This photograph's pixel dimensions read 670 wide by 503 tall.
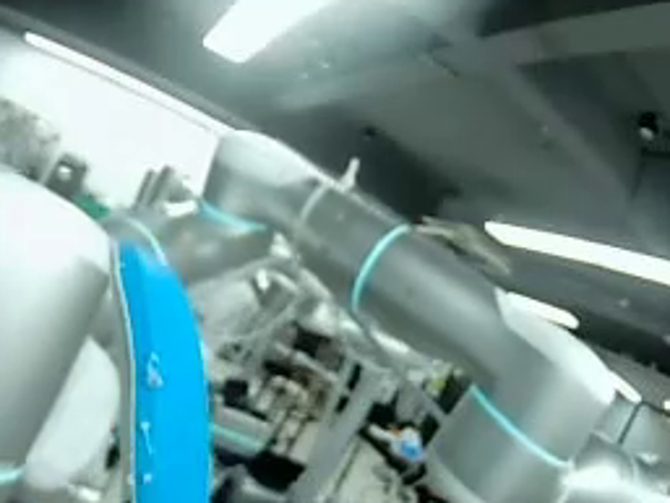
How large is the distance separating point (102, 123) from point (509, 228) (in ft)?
12.958

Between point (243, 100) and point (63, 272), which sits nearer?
point (63, 272)

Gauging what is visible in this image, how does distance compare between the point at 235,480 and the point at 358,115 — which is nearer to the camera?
the point at 235,480

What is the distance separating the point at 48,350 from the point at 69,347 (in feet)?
0.039

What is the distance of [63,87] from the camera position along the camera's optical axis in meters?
4.446

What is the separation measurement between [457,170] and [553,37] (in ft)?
9.012

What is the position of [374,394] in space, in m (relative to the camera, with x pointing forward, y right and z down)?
(2.220, 0.176, 0.575)

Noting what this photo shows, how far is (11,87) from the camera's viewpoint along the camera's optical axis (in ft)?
13.930

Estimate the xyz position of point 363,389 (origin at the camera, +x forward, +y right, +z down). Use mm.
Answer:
(2191, 129, 547)

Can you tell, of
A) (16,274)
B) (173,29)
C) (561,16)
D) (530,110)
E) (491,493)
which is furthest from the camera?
(173,29)

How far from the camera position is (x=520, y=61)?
284.1cm

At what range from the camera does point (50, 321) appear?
0.572ft

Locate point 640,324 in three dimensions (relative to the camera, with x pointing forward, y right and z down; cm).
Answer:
(574.8, 366.8, 69.9)

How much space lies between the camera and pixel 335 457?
2188 mm

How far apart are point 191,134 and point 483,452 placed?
490.6 cm

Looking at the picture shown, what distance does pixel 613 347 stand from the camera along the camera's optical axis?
20.422ft

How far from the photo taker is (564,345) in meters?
0.457

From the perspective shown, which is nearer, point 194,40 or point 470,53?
point 470,53

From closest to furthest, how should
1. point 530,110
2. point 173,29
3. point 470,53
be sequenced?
point 470,53 < point 530,110 < point 173,29

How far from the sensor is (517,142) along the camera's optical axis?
4.044 metres

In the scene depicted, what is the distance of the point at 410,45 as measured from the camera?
335.8 centimetres

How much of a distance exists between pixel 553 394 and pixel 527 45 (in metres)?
2.657

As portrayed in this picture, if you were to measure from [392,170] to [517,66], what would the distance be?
100.80 inches
